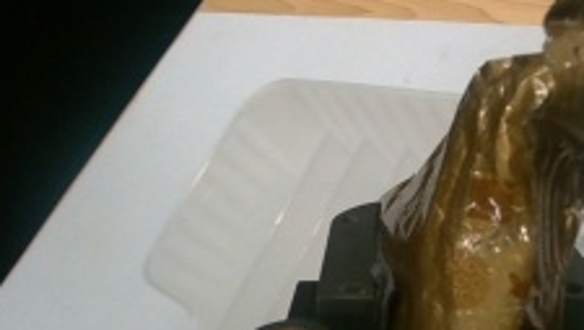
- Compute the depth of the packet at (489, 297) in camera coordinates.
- 6 centimetres from the camera.
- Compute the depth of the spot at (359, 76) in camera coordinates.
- 43 centimetres from the camera.
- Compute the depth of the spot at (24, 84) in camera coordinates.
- 59 centimetres from the camera.
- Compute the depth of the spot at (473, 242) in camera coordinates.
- 7 centimetres from the camera.
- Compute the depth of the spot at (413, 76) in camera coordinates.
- 39 centimetres from the camera.
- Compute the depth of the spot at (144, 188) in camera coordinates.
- 49 centimetres from the camera.
